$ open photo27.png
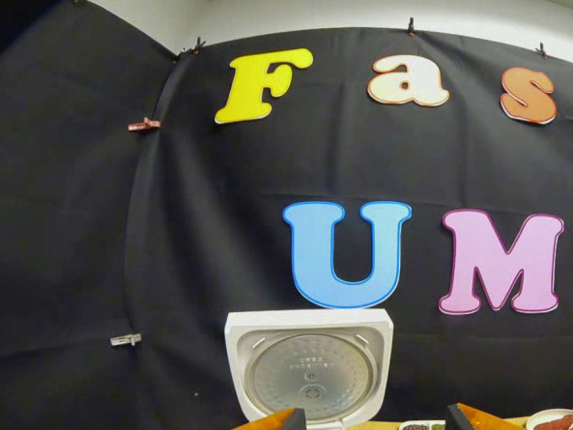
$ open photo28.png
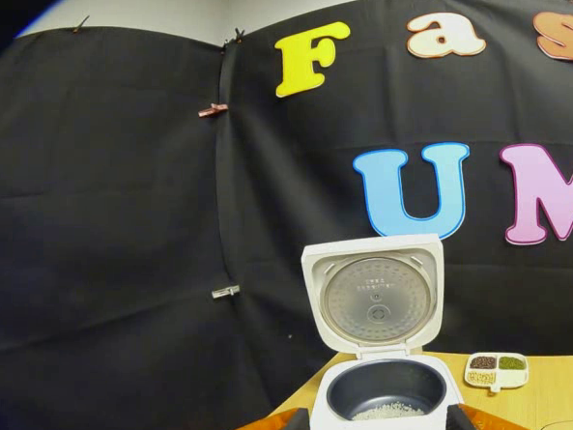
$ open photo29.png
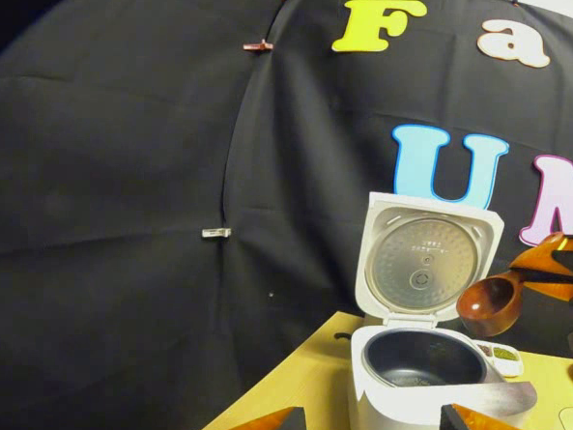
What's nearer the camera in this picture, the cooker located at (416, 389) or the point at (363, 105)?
the cooker located at (416, 389)

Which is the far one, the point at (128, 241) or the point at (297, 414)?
the point at (128, 241)

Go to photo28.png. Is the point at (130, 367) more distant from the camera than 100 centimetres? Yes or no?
no

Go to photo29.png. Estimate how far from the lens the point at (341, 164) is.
about 89.7 centimetres

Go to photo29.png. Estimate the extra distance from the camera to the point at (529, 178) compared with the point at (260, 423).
about 55.0 centimetres

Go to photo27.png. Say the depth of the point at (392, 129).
about 78.7 centimetres

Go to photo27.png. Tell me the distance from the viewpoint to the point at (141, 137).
about 95.2 centimetres

